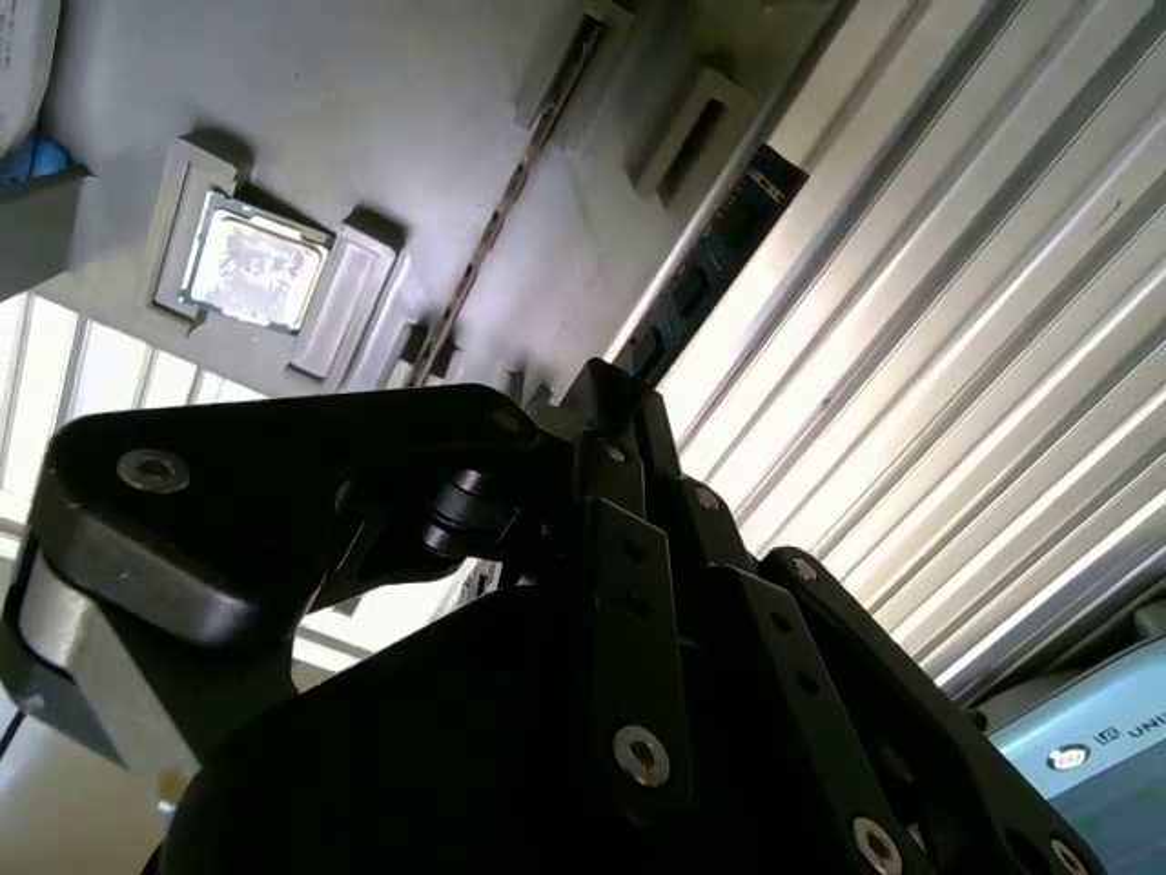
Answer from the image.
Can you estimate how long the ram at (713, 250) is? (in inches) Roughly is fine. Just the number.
2
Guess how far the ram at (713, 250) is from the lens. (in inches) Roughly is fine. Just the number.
5
